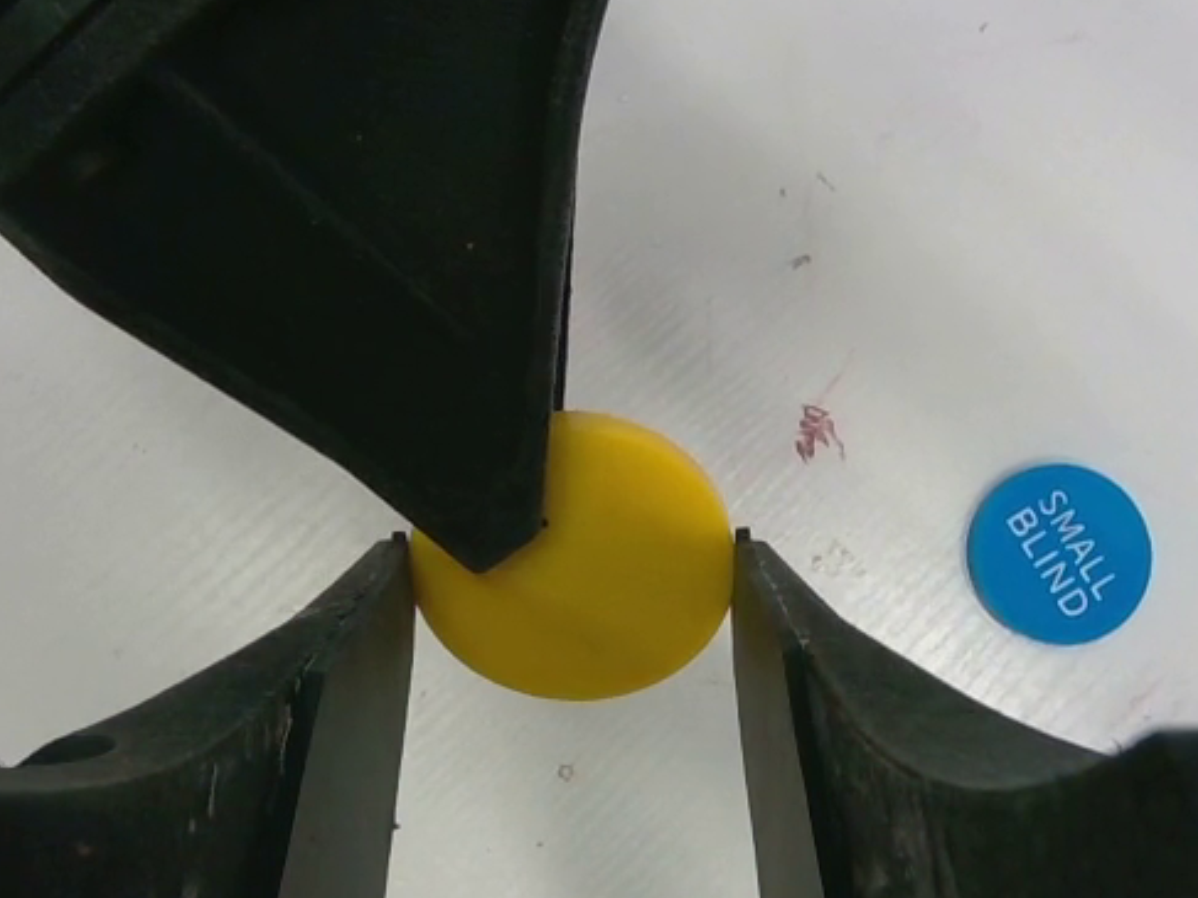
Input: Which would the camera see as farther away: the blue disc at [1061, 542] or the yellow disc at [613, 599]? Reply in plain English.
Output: As for the blue disc at [1061, 542] and the yellow disc at [613, 599], the farther away is the blue disc.
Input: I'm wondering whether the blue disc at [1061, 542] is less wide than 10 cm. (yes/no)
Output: Yes.
